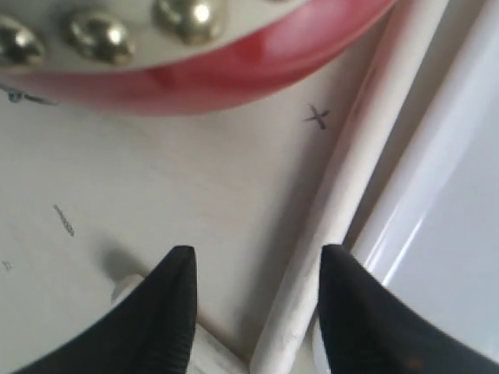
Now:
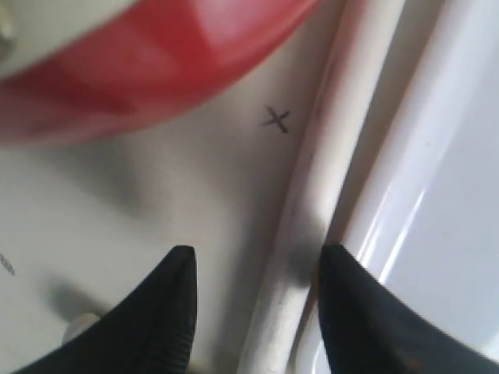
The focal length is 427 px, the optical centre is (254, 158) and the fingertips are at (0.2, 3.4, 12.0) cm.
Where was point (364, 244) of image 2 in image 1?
[379, 238]
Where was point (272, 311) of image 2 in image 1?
[298, 281]
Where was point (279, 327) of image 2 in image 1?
[303, 296]
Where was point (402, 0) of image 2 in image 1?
[436, 23]
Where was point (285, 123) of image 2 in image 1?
[325, 121]
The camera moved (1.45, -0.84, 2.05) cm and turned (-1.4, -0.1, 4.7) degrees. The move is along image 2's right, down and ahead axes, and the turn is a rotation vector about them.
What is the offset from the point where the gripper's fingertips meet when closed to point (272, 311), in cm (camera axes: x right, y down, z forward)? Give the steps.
In image 1: (298, 281)
Lens distortion: small
Corrected for the turn = (298, 281) rotated by (1.4, 0.1, -4.7) degrees = (308, 266)
Shift in y = 266 - 311 = -45 px
Pixels from centre = 266 - 158 = 108 px
Depth = (focal length * move down - pixels from centre * move ahead) / shift = (427 * (-0.84) - 108 * 2.05) / (-45) = (-358.68 - 221.4) / (-45) = -580.08 / (-45) = 12.9 cm
Right of the camera = (x - centre x) * depth / focal length = (272 - 254) * 12.9 / 427 = 0.5 cm
Down from the camera = (y - centre y) * depth / focal length = (311 - 158) * 12.9 / 427 = 4.6 cm
Offset = (right, down, depth) - fingertips = (0.5, 4.6, 12.9) - (0.2, 3.4, 12.0) = (0.3, 1.2, 0.9) cm
Would the fingertips close on that exact spot? maybe
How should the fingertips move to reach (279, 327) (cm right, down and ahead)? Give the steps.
In image 1: (303, 296)
Lens distortion: small
Corrected for the turn = (303, 296) rotated by (1.4, 0.1, -4.7) degrees = (314, 280)
Shift in y = 280 - 327 = -47 px
Pixels from centre = 280 - 158 = 122 px
Depth = (focal length * move down - pixels from centre * move ahead) / shift = (427 * (-0.84) - 122 * 2.05) / (-47) = (-358.68 - 250.1) / (-47) = -608.78 / (-47) = 13.0 cm
Right of the camera = (x - centre x) * depth / focal length = (279 - 254) * 13.0 / 427 = 0.8 cm
Down from the camera = (y - centre y) * depth / focal length = (327 - 158) * 13.0 / 427 = 5.1 cm
Offset = (right, down, depth) - fingertips = (0.8, 5.1, 13.0) - (0.2, 3.4, 12.0) = (0.6, 1.7, 1.0) cm
Would the fingertips close on that exact spot? no
